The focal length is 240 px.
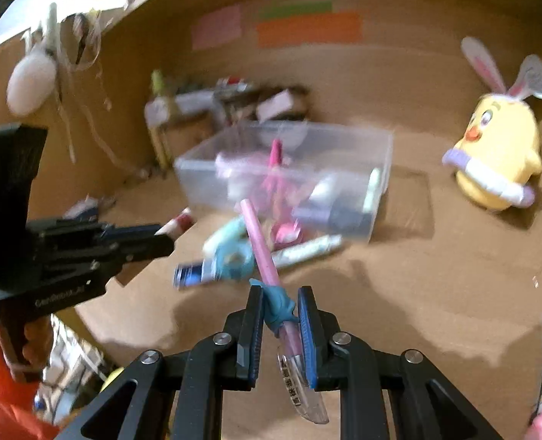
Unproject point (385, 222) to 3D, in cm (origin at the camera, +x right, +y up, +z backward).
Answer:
(13.6, -0.1, -25.7)

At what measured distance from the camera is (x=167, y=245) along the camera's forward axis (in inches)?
6.43

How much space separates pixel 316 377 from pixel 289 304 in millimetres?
54

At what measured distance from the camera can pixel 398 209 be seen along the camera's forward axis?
273 millimetres

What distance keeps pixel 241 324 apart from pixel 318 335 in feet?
0.10

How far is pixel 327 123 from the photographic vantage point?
435 millimetres

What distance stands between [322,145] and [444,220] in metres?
0.21

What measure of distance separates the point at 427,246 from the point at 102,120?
0.61 metres

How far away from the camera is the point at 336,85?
0.38 meters

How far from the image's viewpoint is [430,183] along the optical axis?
31.2 centimetres

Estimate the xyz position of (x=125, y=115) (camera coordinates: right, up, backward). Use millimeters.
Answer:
(-335, 247, -429)

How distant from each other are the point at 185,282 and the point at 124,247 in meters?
0.09

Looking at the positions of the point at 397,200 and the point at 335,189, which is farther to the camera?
the point at 397,200

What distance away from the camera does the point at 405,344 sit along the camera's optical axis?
0.470 ft

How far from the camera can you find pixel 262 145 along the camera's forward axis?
40.4 centimetres

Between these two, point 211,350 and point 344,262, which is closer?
point 211,350

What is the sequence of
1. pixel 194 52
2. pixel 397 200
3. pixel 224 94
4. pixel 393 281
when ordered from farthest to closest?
pixel 194 52 → pixel 224 94 → pixel 397 200 → pixel 393 281

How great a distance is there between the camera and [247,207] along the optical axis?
0.557 feet

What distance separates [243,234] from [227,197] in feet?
0.18

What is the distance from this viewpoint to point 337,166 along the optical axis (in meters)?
0.36

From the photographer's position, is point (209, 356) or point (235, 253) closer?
point (209, 356)

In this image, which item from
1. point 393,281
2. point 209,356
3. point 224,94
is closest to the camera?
point 209,356

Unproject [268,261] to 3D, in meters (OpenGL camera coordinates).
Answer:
(-0.002, -0.024, -0.137)
